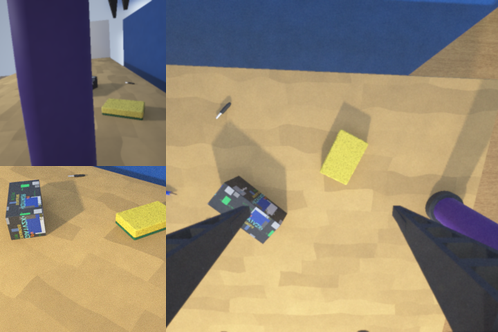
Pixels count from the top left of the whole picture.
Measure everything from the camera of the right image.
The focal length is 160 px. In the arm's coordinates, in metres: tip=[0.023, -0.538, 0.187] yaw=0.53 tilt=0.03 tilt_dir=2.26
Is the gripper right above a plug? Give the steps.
Plug: pixel (224, 109)
Going straight down, the gripper lands at: (330, 157)
Gap right in the image ≈ -0.241 m
Gap up in the image ≈ 0.105 m
Image right, in the arm's axes = (cos(yaw), sin(yaw)) = (cos(0.53), sin(0.53)) = (0.863, 0.506)
Image up, in the arm's axes = (-sin(yaw), cos(yaw)) = (-0.506, 0.863)
Move = gap right × image right + gap up × image up = -0.241 × (0.863, 0.506) + 0.105 × (-0.506, 0.863) = (-0.261, -0.031) m
New position = tip + move = (0.023, -0.538) + (-0.261, -0.031) = (-0.238, -0.569) m
Distance to move = √((-0.261)² + (-0.031)²) = 0.263 m
Lined up (within 0.02 m)? 0.263 ≥ 0.02, so no
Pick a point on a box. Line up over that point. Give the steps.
Box: pixel (258, 202)
Going straight down, the gripper lands at: (330, 157)
Gap right in the image ≈ -0.171 m
Gap up in the image ≈ -0.108 m
Image right, in the arm's axes = (cos(yaw), sin(yaw)) = (cos(0.53), sin(0.53)) = (0.863, 0.506)
Image up, in the arm's axes = (-sin(yaw), cos(yaw)) = (-0.506, 0.863)
Move = gap right × image right + gap up × image up = -0.171 × (0.863, 0.506) + (-0.108) × (-0.506, 0.863) = (-0.093, -0.180) m
New position = tip + move = (0.023, -0.538) + (-0.093, -0.180) = (-0.070, -0.718) m
Distance to move = √((-0.093)² + (-0.180)²) = 0.203 m
Lined up before moving (within 0.02 m)? 0.203 ≥ 0.02, so no
